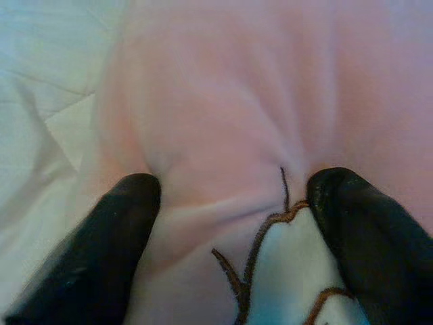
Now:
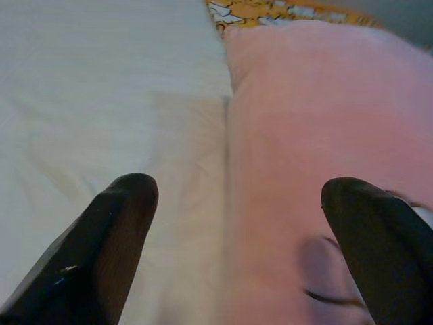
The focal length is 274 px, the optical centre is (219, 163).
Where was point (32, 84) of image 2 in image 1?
out of view
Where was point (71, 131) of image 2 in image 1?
out of view
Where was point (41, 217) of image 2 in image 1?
out of view
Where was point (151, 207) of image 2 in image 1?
on the gripper
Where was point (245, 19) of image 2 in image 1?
out of view
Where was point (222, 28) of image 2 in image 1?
out of view
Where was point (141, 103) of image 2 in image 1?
out of view
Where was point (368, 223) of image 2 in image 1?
on the gripper
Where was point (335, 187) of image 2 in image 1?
on the gripper
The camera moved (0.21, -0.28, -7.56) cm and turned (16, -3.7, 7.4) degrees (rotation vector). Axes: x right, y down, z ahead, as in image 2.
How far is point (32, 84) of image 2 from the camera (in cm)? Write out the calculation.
Same point in image 1: out of view, so can't triangulate
Depth by eye: about 41.2 cm
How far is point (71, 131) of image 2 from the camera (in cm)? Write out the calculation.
Same point in image 1: out of view, so can't triangulate
Depth by eye: about 34.7 cm
